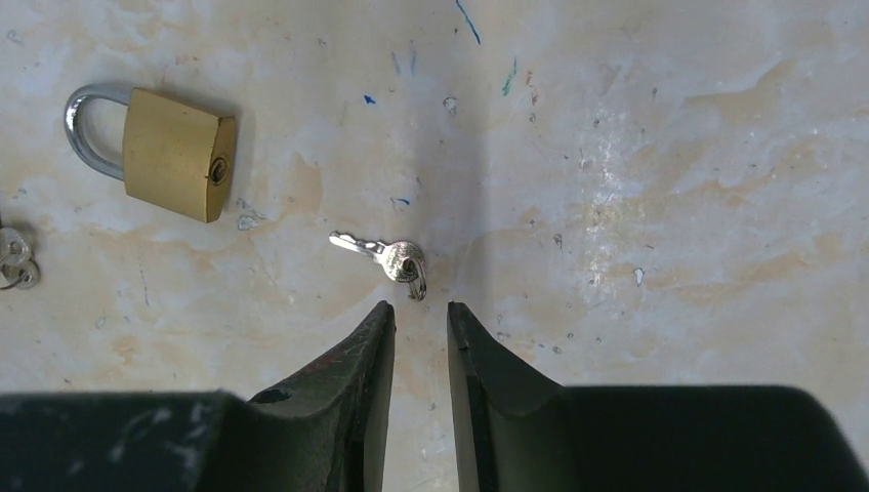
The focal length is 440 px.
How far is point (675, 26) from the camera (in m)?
0.125
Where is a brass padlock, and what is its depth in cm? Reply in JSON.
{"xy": [173, 173], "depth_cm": 14.3}
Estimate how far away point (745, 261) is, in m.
0.144
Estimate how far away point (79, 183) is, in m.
0.163
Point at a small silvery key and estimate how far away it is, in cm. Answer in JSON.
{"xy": [400, 256], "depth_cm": 15.7}
